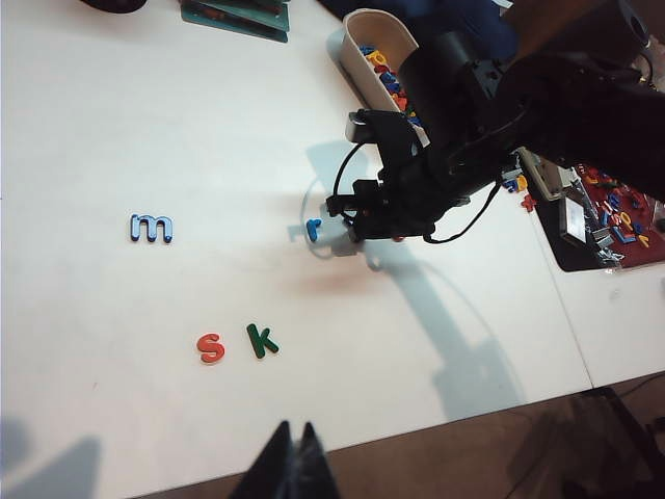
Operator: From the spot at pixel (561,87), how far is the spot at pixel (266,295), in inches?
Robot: 11.7 inches
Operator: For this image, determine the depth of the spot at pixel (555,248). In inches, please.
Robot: 27.2 inches
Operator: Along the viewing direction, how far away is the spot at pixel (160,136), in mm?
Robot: 466 millimetres
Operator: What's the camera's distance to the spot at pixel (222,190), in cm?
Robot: 47.4 centimetres
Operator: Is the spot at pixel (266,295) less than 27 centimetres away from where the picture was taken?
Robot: no
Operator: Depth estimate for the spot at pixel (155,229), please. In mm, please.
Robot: 423 millimetres
